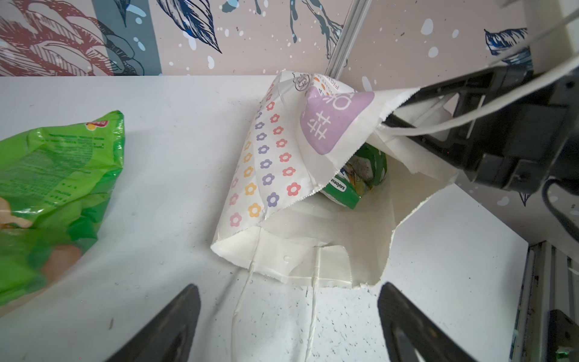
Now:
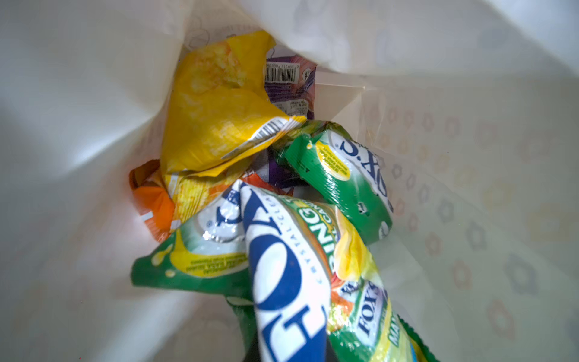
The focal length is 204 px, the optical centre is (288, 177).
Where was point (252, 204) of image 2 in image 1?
moved
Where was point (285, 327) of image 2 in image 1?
moved
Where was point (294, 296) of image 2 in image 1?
moved
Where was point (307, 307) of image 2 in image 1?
moved
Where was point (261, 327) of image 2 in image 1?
moved
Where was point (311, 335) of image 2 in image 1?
moved
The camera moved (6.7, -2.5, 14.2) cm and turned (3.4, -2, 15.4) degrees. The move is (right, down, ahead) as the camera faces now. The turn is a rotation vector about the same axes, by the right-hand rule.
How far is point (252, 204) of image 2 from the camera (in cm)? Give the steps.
In image 1: it moved, so can't triangulate
Depth by eye ≈ 7.7 cm
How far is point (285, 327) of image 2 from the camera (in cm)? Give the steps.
In image 1: it moved, so can't triangulate
Depth by eye ≈ 5.5 cm
